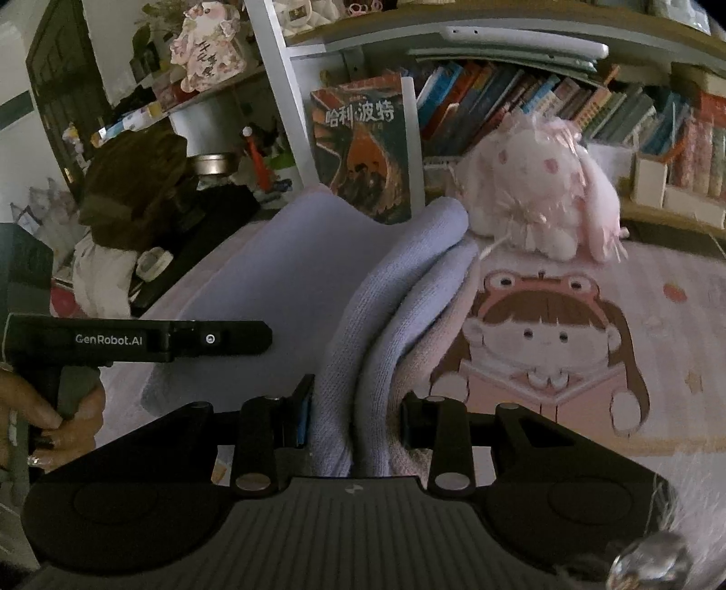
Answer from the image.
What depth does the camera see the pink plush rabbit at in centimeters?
33.9

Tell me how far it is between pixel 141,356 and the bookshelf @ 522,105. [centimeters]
53.7

